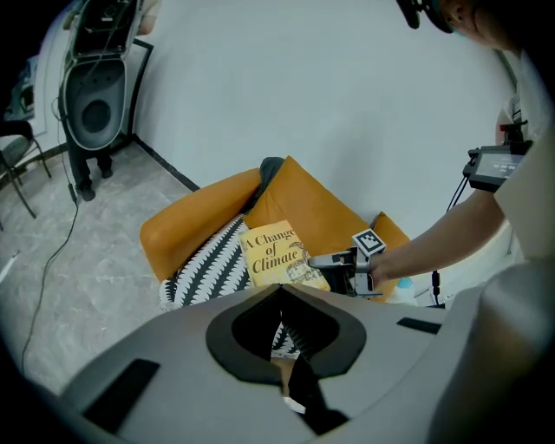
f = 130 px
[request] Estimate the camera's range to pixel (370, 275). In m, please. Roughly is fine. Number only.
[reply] 0.25
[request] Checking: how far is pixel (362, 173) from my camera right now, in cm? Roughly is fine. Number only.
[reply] 50
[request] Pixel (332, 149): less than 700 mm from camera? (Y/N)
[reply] Y
